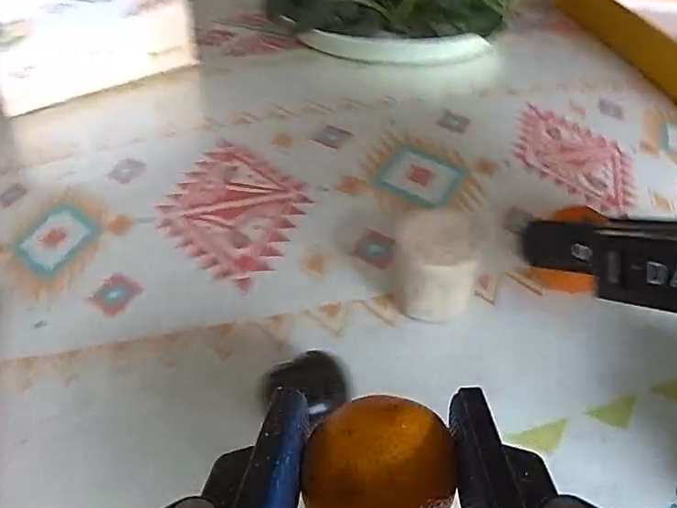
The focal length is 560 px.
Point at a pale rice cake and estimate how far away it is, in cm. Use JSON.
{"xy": [438, 264], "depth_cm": 19.7}
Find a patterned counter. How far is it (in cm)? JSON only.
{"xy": [199, 118], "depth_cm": 31.9}
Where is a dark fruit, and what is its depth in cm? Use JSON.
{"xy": [311, 374], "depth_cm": 17.7}
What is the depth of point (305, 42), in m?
0.382
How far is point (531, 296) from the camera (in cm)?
23.0
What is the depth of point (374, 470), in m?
0.107
